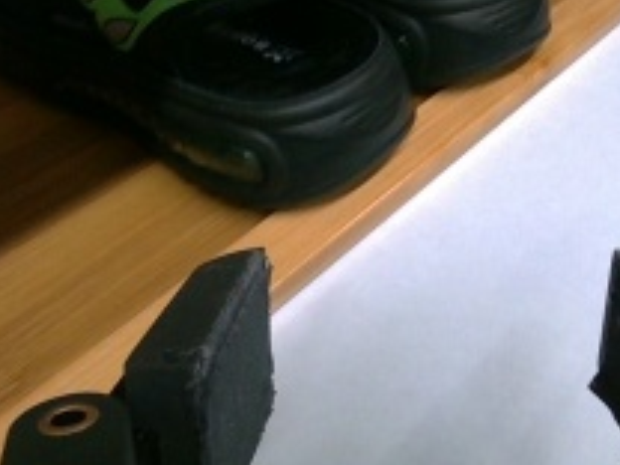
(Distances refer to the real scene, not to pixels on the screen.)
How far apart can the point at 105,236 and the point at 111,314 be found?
0.092 ft

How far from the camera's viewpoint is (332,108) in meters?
0.176

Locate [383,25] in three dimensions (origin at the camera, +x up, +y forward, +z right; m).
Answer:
(0.067, 0.212, 0.024)

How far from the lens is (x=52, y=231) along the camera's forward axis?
0.646ft

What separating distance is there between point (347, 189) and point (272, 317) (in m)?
0.045

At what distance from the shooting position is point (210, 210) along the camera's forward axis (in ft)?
0.651

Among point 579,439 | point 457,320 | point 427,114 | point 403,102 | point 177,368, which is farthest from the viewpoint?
point 427,114

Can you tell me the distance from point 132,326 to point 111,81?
0.078 metres

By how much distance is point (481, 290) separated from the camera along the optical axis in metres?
0.178

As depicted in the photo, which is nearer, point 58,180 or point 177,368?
point 177,368

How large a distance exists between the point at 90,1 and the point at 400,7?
9.2cm

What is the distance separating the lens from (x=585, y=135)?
0.709ft

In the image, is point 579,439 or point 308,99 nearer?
point 579,439

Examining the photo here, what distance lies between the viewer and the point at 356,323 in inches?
6.85

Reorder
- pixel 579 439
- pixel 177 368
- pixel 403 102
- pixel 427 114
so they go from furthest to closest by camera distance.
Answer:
pixel 427 114 → pixel 403 102 → pixel 579 439 → pixel 177 368

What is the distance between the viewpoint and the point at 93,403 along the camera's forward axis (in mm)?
73

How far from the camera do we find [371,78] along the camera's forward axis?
182 millimetres

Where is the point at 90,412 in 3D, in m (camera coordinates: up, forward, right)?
(-0.019, 0.071, -0.023)

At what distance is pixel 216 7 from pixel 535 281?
11.2 cm

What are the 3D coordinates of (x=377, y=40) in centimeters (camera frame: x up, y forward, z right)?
(5.6, 19.0, 2.0)

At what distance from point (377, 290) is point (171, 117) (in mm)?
75

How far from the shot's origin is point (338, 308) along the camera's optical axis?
0.178 meters
